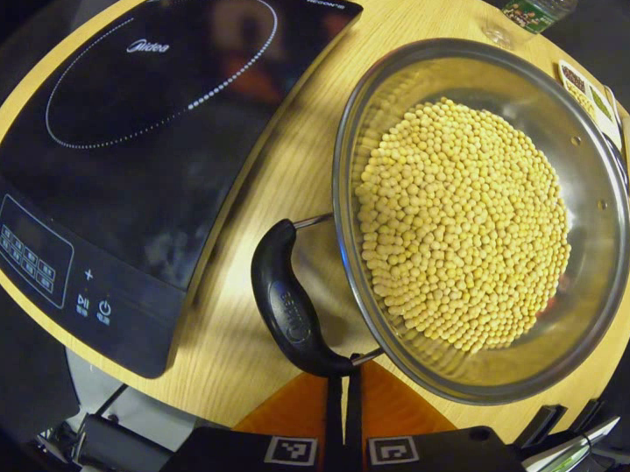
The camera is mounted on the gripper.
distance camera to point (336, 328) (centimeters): 14.8
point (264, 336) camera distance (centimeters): 14.1
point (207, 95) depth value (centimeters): 11.7
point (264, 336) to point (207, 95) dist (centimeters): 14.6
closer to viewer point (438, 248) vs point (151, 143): point (151, 143)
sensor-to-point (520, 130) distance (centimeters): 15.7
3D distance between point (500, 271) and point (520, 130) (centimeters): 12.5
